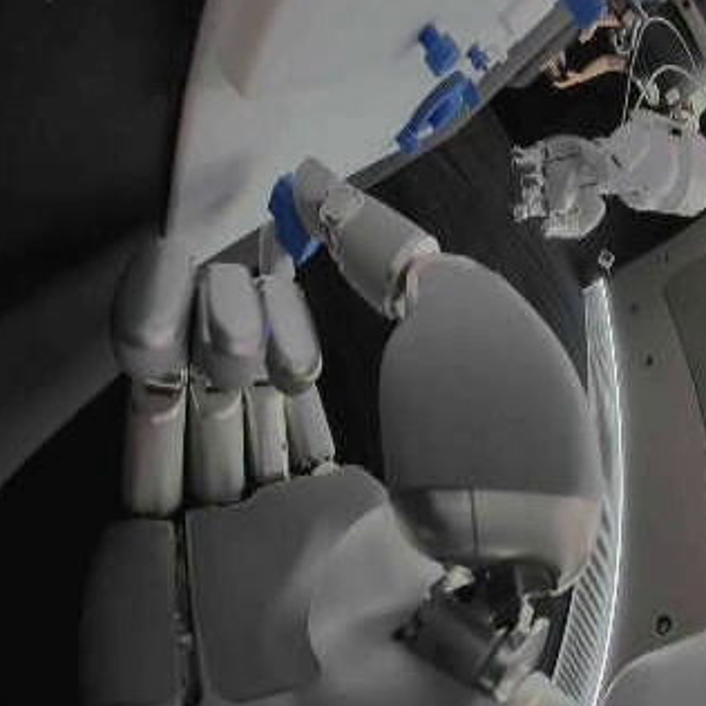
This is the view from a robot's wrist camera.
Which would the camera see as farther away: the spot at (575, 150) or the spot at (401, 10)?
spot at (575, 150)
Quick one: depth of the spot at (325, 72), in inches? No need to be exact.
3
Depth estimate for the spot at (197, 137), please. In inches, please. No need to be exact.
3
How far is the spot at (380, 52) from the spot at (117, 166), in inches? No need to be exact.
4
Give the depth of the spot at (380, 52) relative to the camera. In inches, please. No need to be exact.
3
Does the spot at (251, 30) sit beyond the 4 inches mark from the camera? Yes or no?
No.
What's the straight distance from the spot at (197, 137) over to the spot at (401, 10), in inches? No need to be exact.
3
